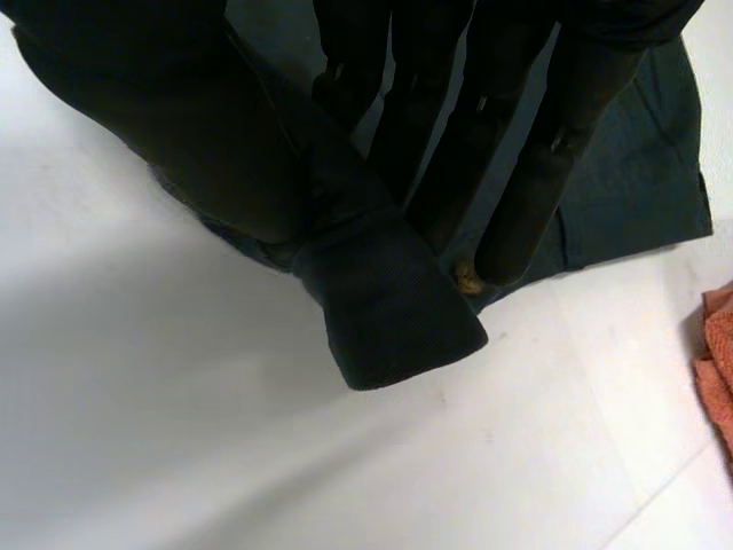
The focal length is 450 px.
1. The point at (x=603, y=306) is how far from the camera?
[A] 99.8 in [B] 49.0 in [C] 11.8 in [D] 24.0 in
C
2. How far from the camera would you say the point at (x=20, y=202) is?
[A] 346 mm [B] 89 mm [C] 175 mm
C
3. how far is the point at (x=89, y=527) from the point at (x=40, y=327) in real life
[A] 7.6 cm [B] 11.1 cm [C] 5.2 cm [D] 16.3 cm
A
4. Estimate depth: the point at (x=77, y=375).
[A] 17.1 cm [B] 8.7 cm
A
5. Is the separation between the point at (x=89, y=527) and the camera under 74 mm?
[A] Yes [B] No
B
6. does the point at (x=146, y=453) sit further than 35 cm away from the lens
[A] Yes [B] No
B
